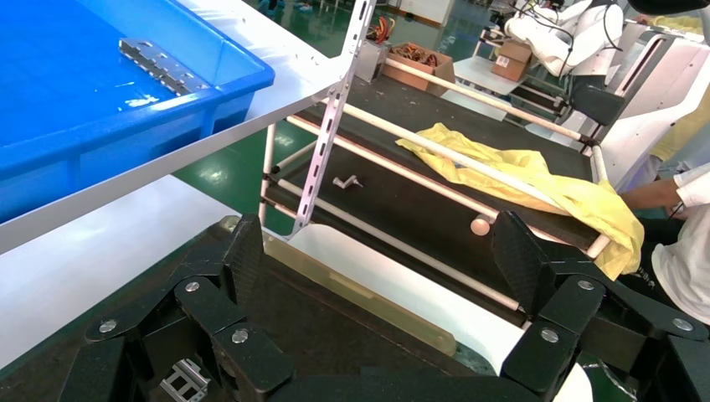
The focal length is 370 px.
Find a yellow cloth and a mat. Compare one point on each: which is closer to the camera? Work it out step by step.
Yellow cloth: at (536, 176), depth ~ 100.8 cm
Mat: at (335, 336), depth ~ 52.6 cm
Comparison: 52.6 < 100.8
Closer to the camera: mat
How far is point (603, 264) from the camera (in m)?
0.919
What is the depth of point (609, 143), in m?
1.669
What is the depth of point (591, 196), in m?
0.929
